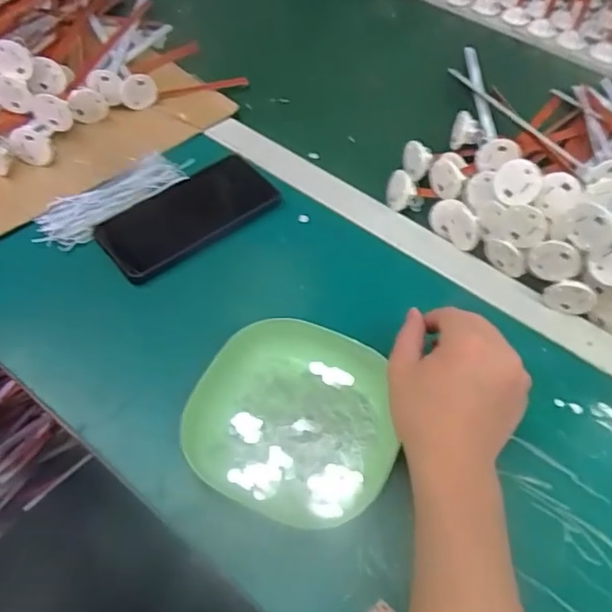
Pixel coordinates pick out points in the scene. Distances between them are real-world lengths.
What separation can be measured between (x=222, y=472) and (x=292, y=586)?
0.282 feet

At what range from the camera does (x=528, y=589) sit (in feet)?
1.199

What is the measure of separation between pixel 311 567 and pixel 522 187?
1.117ft

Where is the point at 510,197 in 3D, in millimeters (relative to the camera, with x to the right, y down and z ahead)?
(174, -92, 483)

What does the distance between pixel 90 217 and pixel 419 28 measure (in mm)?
525

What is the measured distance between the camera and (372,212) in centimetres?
53.8

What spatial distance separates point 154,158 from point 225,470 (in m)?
0.310

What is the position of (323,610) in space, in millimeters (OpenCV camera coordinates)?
(11, 188, 350)

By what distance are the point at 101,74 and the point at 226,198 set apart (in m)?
0.186

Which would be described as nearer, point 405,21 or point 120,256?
point 120,256

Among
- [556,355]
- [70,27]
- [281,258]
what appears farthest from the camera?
[70,27]

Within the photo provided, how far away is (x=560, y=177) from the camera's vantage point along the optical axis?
1.516 feet

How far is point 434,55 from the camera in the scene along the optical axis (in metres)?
0.739

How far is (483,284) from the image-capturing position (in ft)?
1.640

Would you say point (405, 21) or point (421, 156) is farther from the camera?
point (405, 21)

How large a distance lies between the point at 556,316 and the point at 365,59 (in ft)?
1.661

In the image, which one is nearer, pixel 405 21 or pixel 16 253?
pixel 16 253

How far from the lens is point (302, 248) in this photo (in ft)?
1.699

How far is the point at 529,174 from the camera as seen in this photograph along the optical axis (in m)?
0.470

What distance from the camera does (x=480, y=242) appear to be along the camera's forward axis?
0.507 meters

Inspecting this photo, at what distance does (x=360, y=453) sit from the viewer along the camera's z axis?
0.396 metres

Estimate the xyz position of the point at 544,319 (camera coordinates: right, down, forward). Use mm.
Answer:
(202, 12, 480)

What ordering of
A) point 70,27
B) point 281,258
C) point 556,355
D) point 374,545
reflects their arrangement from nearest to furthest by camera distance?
point 374,545 < point 556,355 < point 281,258 < point 70,27
